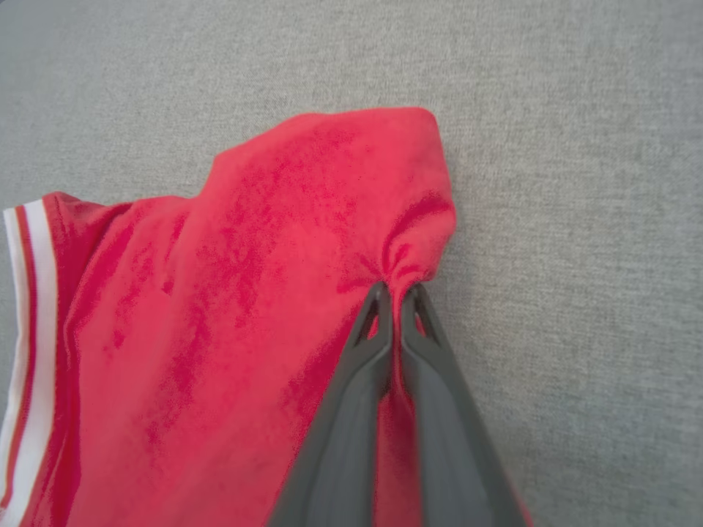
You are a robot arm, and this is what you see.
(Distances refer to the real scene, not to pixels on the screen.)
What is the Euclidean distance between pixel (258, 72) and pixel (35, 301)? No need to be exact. 15 centimeters.
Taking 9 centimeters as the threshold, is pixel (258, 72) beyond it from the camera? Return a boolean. True
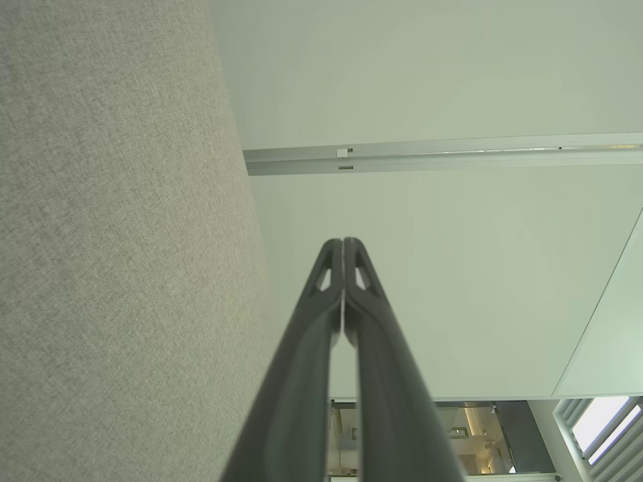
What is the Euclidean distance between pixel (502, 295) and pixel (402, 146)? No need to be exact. 56 centimeters.
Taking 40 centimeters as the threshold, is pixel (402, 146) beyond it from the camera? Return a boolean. True
